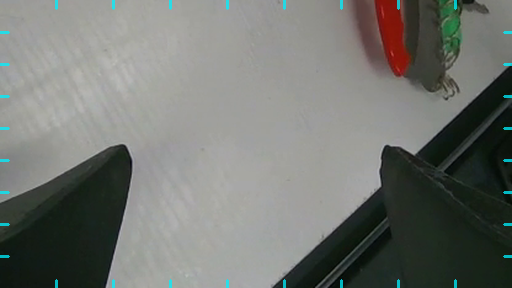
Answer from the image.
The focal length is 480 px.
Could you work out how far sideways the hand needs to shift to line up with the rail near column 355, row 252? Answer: 70 mm right.
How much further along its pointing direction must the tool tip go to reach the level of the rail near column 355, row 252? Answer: 51 mm.
